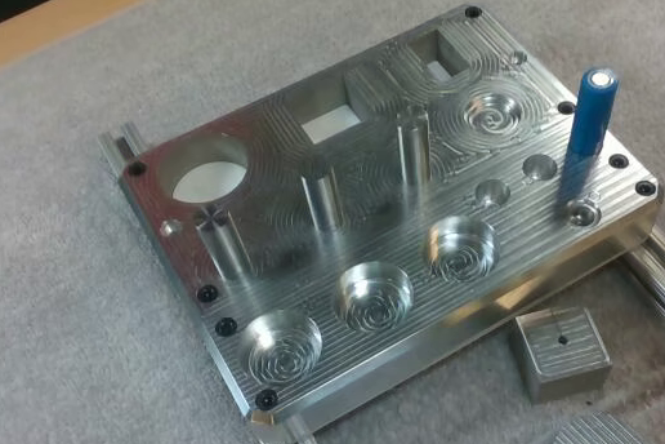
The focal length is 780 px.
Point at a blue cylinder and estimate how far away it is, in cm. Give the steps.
Position in the image: (598, 83)
Edges: (581, 156), (603, 68)
Apparent span = √((603 - 581)² + (156 - 68)²) = 91 px
Actual span ≈ 4.8 cm
Distance from the camera = focal length × actual span / apparent span = 780 × 4.8 / 91 = 41.1 cm
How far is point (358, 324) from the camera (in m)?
0.385
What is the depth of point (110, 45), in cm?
57.2
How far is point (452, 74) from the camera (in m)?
0.479
